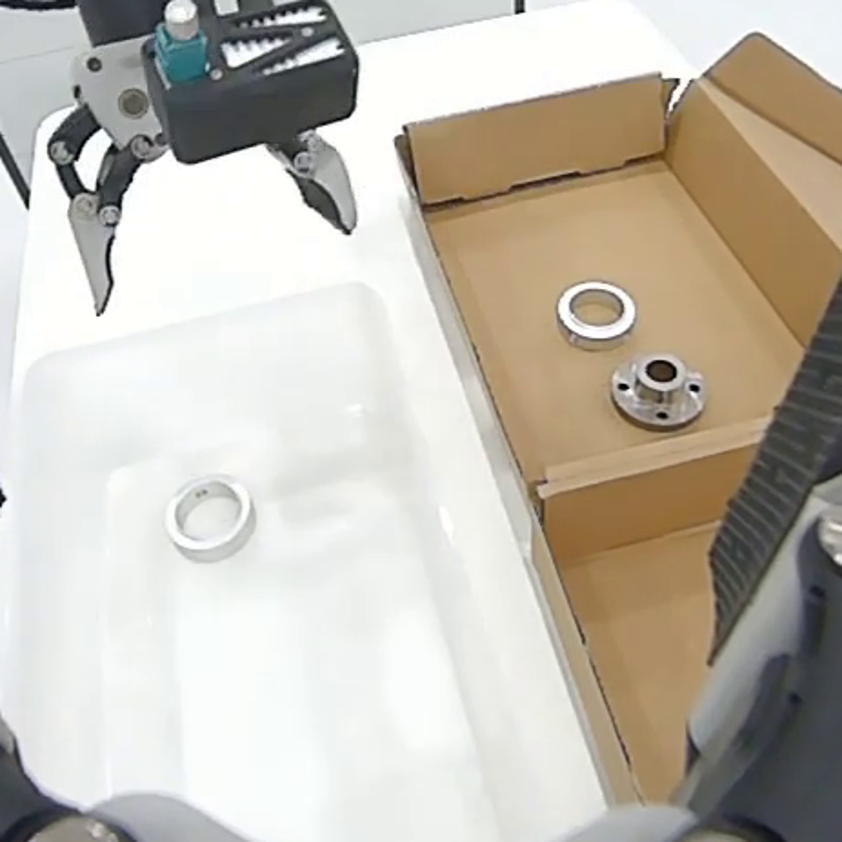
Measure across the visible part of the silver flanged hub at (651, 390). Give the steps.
Real size ≈ 5.6 cm
Opposite edges: (611, 390), (704, 390)
Size in the image = 704 - 611 = 93 px
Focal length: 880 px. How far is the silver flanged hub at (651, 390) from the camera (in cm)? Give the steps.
Distance = focal length * real size / size in the image = 880 * 5.6 / 93 = 53.0 cm
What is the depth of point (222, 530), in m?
0.498
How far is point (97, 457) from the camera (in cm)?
54.3
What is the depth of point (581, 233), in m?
0.645
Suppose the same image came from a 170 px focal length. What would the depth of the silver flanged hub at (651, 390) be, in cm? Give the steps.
Distance = focal length * real size / size in the image = 170 * 5.6 / 93 = 10.2 cm
